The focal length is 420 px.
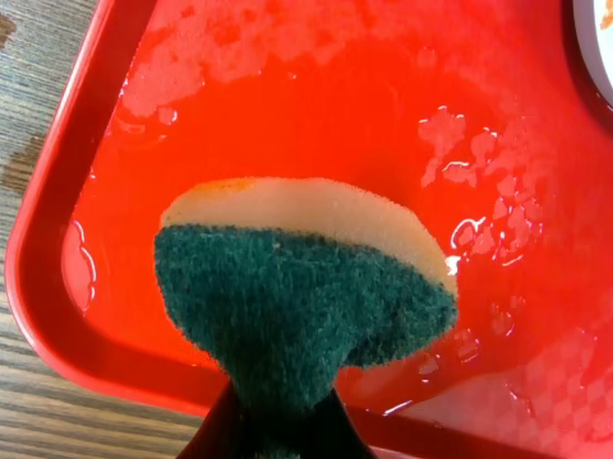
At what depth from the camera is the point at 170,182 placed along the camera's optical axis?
0.156 meters

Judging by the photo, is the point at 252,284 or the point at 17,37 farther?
the point at 17,37

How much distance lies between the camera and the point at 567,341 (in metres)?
0.240

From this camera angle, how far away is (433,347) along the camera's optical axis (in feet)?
0.694

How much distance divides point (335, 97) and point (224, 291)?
123 mm

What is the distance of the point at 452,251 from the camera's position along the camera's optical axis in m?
0.204

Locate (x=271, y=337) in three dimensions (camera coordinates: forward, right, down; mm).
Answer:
(69, -6, 18)

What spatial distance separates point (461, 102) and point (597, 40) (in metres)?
0.061

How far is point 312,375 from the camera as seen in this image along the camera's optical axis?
7.0cm

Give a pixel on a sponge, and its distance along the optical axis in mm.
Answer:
(300, 287), 68 mm

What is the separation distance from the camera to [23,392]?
0.155 meters

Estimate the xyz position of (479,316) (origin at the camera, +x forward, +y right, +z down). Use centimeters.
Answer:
(21.7, 8.8, 4.5)

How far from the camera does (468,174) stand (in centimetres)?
19.8

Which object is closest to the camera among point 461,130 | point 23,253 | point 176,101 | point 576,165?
point 23,253

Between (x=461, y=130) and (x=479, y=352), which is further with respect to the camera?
(x=479, y=352)

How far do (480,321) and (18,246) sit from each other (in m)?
0.208

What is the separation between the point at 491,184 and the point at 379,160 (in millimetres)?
61

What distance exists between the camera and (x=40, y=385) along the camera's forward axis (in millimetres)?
156
